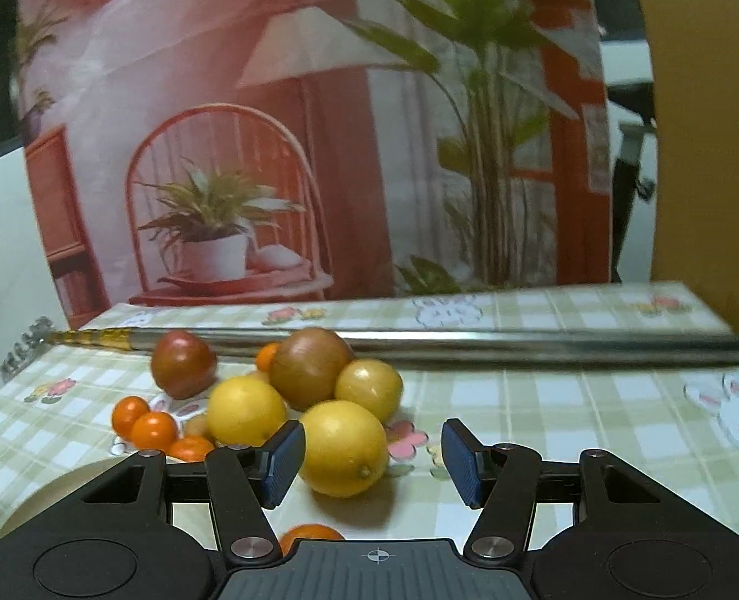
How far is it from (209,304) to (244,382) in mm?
575

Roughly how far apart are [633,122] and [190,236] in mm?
977

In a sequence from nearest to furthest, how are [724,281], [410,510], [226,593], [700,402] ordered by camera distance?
[226,593] → [410,510] → [700,402] → [724,281]

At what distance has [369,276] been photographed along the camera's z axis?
2.411ft

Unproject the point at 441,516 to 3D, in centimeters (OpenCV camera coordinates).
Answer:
(4.0, 11.9, 20.1)

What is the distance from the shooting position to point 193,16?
0.57 metres

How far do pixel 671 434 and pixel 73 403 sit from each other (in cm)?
55.9

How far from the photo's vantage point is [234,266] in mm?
760

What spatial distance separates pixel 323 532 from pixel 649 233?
98.8 centimetres

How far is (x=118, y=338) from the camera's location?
46.5 centimetres

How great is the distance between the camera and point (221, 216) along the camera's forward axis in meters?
0.72

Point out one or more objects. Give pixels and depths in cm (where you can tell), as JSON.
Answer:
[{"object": "yellow lemon", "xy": [344, 448], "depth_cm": 20.5}, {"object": "small oranges", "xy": [154, 428], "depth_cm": 26.5}, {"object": "checked tablecloth", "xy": [583, 415], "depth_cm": 25.4}, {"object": "long metal pole", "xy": [502, 345], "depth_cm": 32.2}, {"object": "small orange", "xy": [310, 534]}]

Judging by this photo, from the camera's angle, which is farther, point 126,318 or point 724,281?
point 126,318

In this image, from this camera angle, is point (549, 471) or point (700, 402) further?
point (700, 402)

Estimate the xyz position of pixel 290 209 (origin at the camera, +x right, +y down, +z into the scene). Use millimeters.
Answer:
(-140, -161, 704)

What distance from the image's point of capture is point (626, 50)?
0.88 meters

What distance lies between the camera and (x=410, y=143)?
0.63 meters

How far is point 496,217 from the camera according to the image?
2.141 feet
